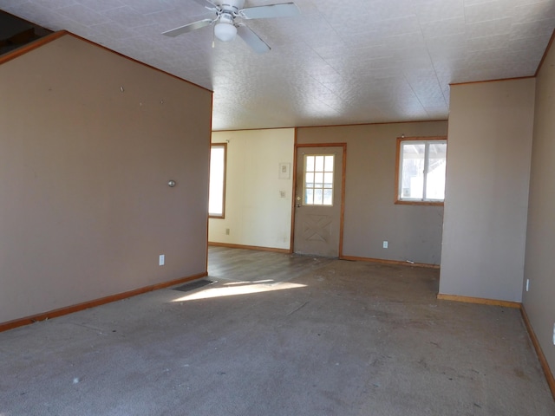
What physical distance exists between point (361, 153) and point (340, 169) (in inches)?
18.3

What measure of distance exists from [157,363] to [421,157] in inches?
211

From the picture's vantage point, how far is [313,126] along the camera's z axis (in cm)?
708

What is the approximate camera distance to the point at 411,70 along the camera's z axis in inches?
152

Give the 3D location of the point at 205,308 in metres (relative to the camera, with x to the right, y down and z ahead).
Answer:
(-0.69, 0.98, 3.66)

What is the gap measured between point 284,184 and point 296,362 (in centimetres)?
506

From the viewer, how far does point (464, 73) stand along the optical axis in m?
3.86

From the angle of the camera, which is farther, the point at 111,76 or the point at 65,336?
the point at 111,76

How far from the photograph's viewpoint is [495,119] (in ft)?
13.3

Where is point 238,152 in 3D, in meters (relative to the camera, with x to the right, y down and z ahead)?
(-0.81, -1.13, 7.79)

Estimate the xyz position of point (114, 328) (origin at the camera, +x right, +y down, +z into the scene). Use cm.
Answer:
(-132, 98, 306)

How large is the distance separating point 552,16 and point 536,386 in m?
2.45

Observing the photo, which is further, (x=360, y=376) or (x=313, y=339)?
(x=313, y=339)

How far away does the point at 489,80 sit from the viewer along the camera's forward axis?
4.04 meters

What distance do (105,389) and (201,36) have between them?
2.72 meters

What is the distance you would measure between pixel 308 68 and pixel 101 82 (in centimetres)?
203

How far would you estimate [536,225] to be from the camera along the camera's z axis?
325cm

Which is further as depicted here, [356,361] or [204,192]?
[204,192]

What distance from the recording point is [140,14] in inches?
112

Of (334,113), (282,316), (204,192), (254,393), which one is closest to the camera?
(254,393)

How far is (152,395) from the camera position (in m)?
2.08

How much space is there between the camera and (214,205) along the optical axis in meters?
8.09

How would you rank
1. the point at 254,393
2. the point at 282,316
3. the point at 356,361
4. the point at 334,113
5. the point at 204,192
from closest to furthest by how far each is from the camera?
the point at 254,393, the point at 356,361, the point at 282,316, the point at 204,192, the point at 334,113
